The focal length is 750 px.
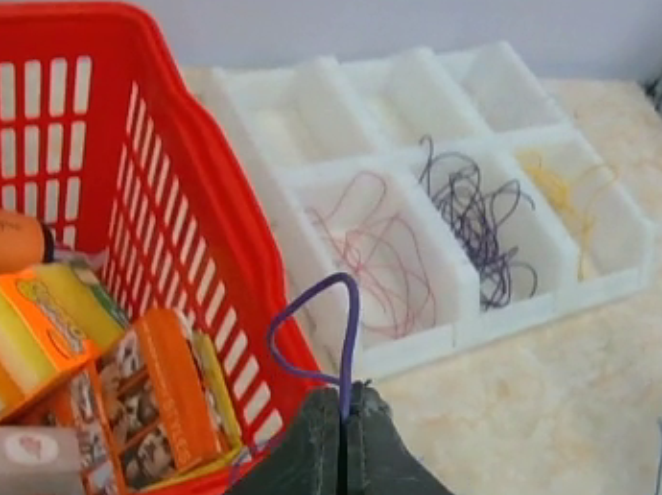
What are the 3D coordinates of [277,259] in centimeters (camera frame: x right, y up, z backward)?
(-2.7, -0.7, -37.6)

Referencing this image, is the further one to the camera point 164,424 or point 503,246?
point 503,246

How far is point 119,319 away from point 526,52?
2.218ft

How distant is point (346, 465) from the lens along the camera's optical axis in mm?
103

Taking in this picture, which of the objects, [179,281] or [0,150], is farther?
[0,150]

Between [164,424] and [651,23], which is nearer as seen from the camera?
[164,424]

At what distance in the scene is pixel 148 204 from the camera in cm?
47.7

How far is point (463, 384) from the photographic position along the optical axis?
65.9 centimetres

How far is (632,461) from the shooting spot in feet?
2.157

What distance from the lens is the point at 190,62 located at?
83.8 centimetres

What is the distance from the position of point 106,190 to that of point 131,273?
0.063 metres

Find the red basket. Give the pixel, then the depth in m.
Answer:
[131,137], 0.491 m

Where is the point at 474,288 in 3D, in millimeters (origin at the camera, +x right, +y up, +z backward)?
(123, -36, -637)

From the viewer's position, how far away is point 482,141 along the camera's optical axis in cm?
75.5

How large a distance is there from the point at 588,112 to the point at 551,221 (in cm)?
34.0

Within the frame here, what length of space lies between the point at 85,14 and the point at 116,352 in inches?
7.83

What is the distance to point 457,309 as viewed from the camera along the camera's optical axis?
636mm

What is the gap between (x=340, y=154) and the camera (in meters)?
0.747

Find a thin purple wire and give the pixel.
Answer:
(317, 319)
